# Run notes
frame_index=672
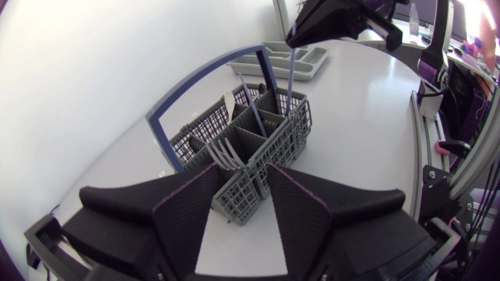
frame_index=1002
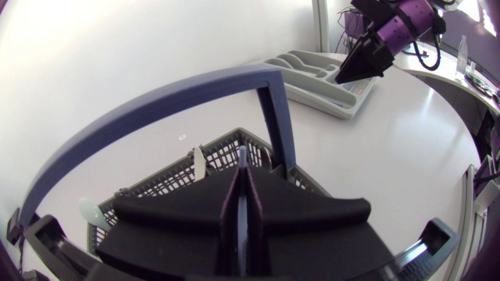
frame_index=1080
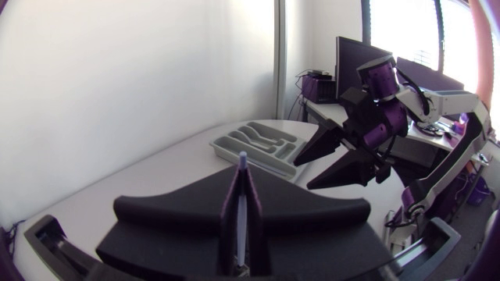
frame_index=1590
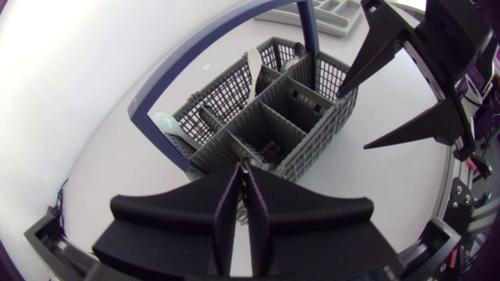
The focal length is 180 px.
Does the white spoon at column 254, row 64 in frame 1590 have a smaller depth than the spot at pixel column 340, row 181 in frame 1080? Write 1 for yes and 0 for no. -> 0
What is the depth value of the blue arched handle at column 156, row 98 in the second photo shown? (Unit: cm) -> 6.6 cm.
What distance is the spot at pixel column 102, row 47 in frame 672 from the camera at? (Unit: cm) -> 46.1 cm.
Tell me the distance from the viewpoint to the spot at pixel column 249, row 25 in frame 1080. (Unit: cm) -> 99.8 cm.
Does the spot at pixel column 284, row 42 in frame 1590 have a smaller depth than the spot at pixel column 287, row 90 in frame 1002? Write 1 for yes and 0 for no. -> 1
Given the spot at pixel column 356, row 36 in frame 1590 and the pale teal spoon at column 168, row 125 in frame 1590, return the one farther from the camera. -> The spot at pixel column 356, row 36 in frame 1590.
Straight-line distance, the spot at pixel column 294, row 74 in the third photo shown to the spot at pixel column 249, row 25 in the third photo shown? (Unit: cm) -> 79.7 cm.
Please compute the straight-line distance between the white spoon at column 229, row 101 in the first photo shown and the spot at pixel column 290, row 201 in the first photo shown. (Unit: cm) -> 27.9 cm.
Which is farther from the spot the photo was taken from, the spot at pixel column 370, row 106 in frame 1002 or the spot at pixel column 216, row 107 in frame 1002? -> The spot at pixel column 216, row 107 in frame 1002.
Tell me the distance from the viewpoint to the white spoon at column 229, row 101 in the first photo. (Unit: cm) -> 33.2 cm.
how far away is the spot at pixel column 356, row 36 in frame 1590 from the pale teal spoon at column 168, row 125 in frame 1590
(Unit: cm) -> 51.3 cm.
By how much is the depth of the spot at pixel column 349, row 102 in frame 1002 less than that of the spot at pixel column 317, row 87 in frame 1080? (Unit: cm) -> 88.9 cm.
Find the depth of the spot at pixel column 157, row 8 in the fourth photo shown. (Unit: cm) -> 48.2 cm.
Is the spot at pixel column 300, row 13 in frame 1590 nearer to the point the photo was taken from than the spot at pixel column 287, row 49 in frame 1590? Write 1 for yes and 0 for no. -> 1
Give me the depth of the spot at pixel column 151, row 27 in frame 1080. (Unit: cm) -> 56.2 cm.
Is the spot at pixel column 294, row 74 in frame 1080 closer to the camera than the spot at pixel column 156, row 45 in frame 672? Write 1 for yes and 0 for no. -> 0
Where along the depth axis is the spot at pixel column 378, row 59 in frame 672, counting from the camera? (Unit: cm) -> 55.2 cm.
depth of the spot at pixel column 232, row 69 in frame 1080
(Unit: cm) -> 98.7 cm.
